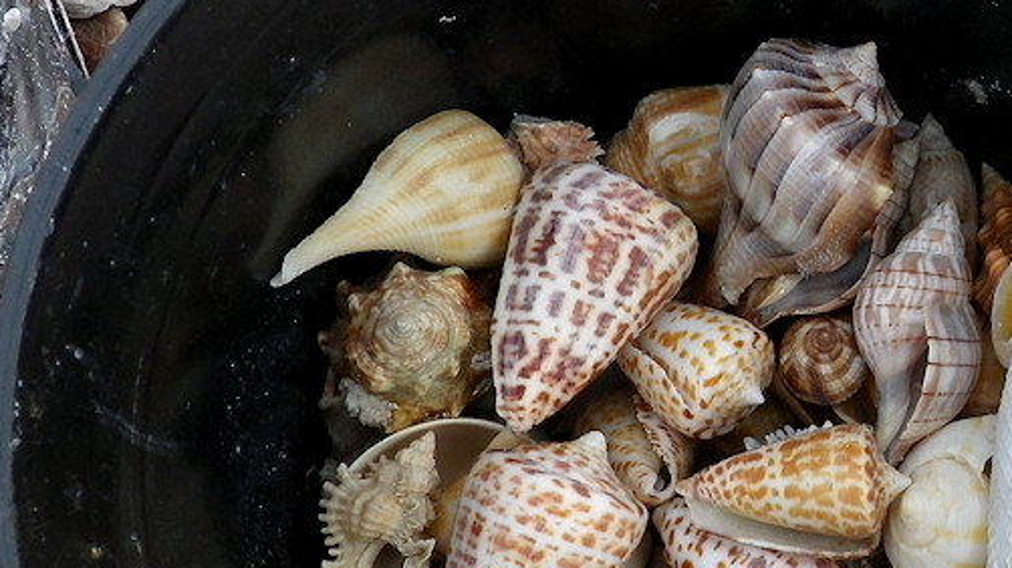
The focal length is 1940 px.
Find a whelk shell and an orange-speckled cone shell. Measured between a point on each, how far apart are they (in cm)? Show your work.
Whelk shell: pixel (424, 200), depth ≈ 39.3 cm
Orange-speckled cone shell: pixel (525, 562), depth ≈ 37.9 cm
Offset across the image ≈ 7.5 cm
Depth offset = 39.3 - 37.9 = 1.4 cm
Distance = sqrt(offset across the image^2 + depth offset^2) = sqrt(7.5^2 + 1.4^2) = 7.6 cm
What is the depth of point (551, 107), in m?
0.419
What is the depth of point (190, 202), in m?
0.348
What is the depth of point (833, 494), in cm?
38.4
